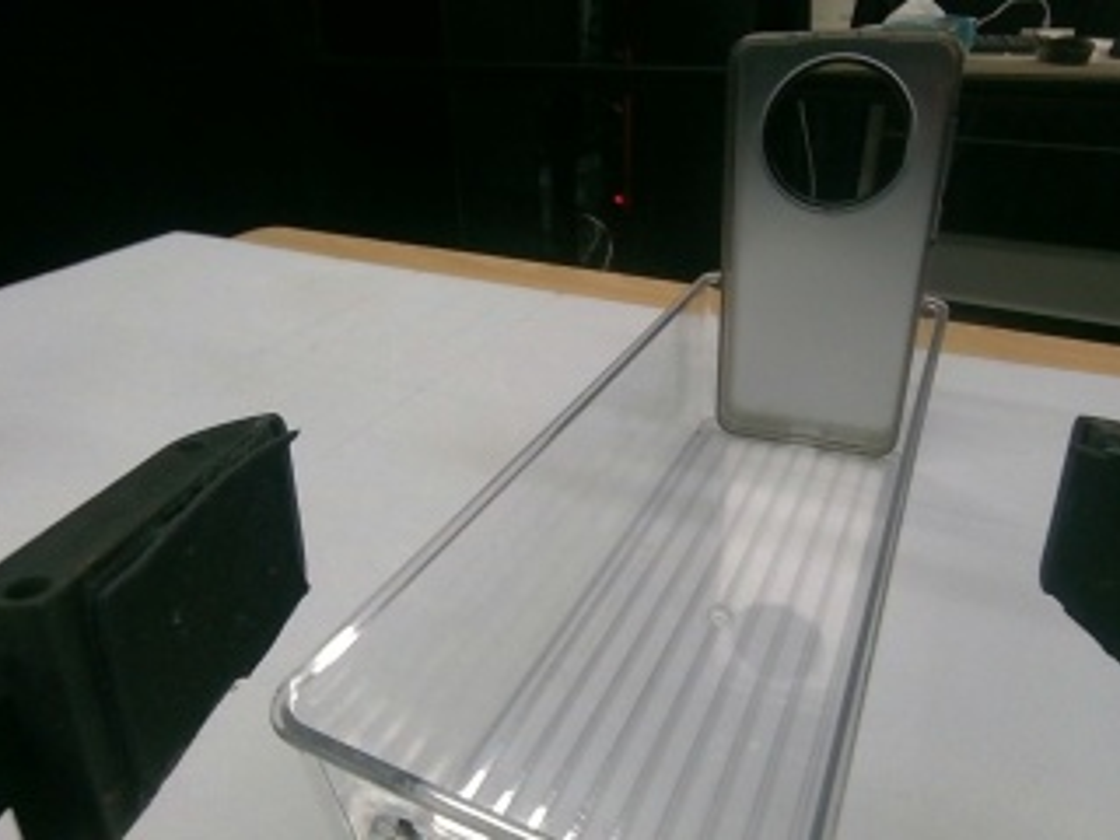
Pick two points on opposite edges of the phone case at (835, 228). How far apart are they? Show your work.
Actual span ≈ 7.9 cm
Endpoints: (724, 211), (928, 243)
Span in the image = √((928 - 724)² + (243 - 211)²) = 206 px
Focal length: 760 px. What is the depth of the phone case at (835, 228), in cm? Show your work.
Distance = focal length · actual span / span in the image = 760 · 7.9 / 206 = 29.1 cm
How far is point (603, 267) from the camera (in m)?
2.145
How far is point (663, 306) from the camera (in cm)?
52.5
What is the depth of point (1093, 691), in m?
0.221
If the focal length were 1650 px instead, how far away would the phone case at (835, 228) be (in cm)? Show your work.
Distance = focal length · actual span / span in the image = 1650 · 7.9 / 206 = 63.3 cm
